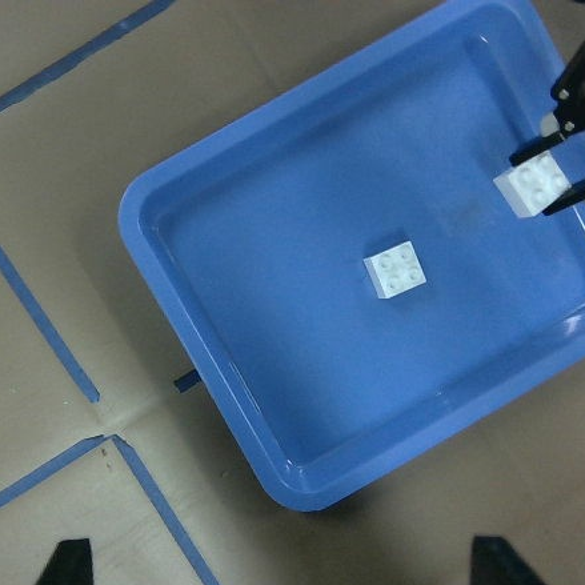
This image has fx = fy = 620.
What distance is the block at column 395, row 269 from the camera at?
44.5cm
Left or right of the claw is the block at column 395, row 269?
Right
